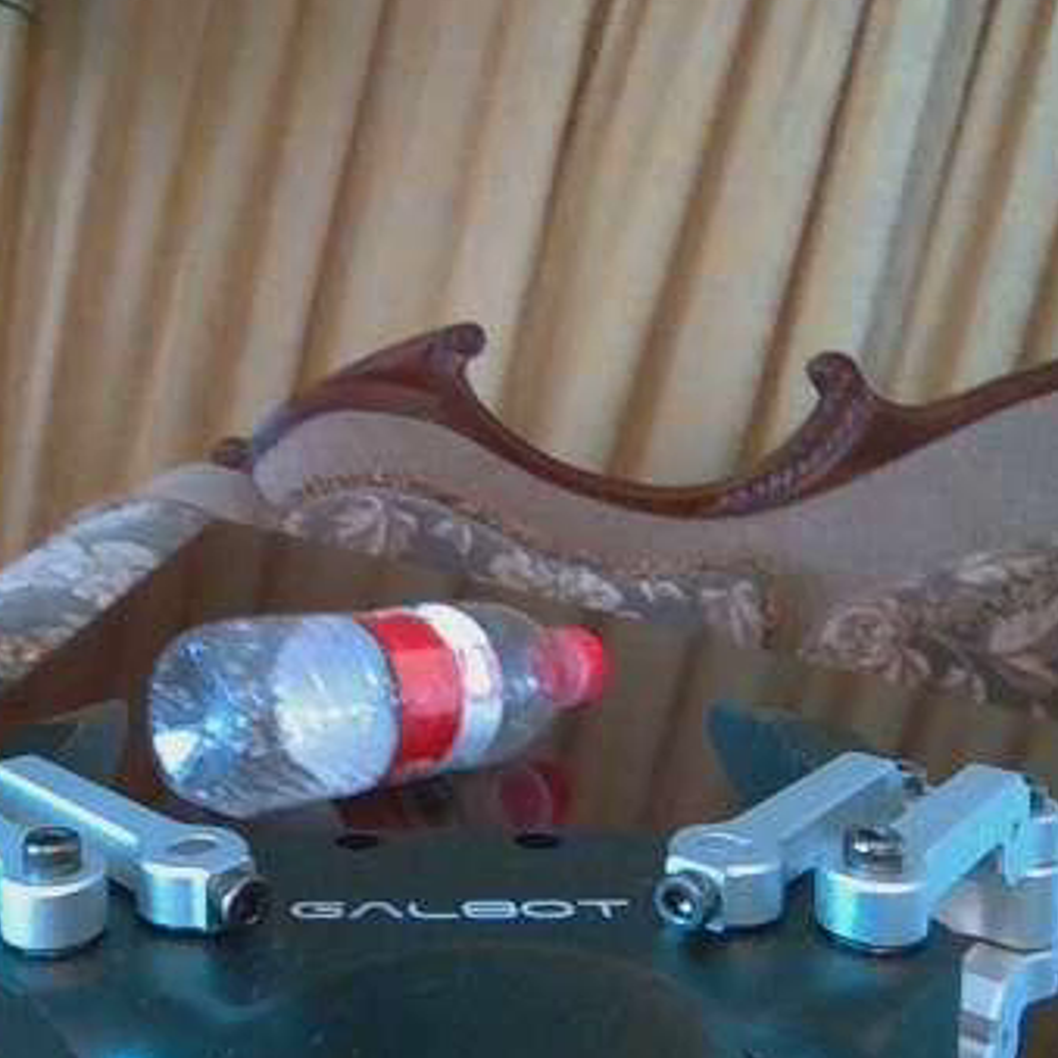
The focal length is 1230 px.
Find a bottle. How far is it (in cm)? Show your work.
Location: (279, 713)
Endpoints: (362, 614), (397, 782)
Apparent span = √((397 − 362)² + (782 − 614)²) = 172 px
Real span ≈ 5.9 cm
Depth = focal length × real span ÷ apparent span = 1230 × 5.9 ÷ 172 = 42.2 cm
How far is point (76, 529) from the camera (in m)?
1.424
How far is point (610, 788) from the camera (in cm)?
48.4
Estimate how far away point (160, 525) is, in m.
1.503
